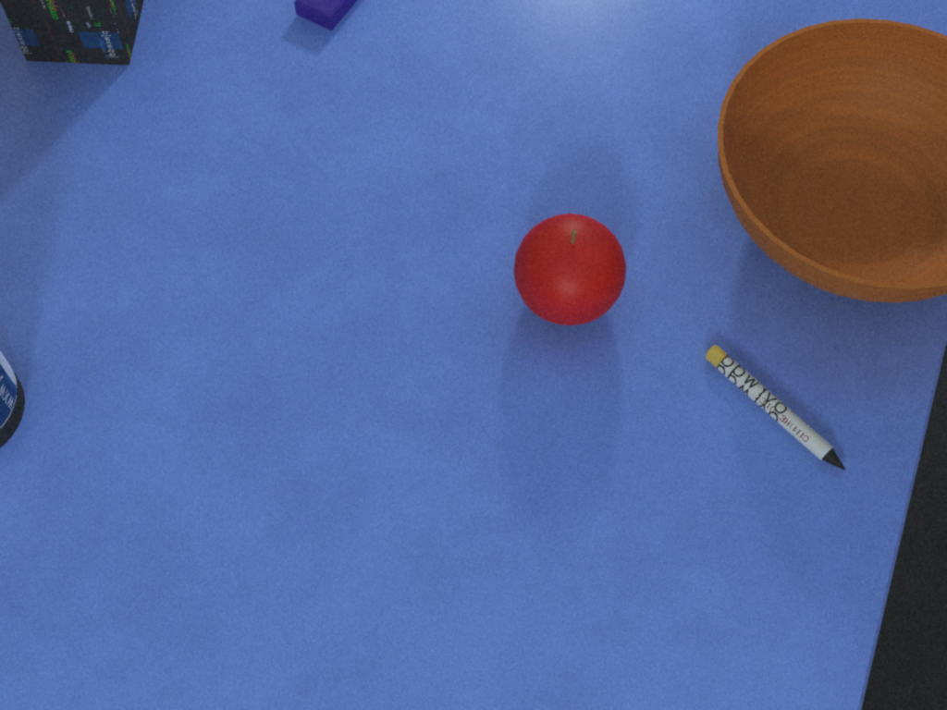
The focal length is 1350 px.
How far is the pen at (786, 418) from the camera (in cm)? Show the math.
True span ≈ 9.8 cm
Edges: (708, 349), (844, 469)
Span in pixels = √((844 − 708)² + (469 − 349)²) = 181 px
Depth = focal length × true span / span in pixels = 1350 × 9.8 / 181 = 73.1 cm
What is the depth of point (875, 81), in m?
0.81
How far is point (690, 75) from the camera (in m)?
0.86
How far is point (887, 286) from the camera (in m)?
0.70
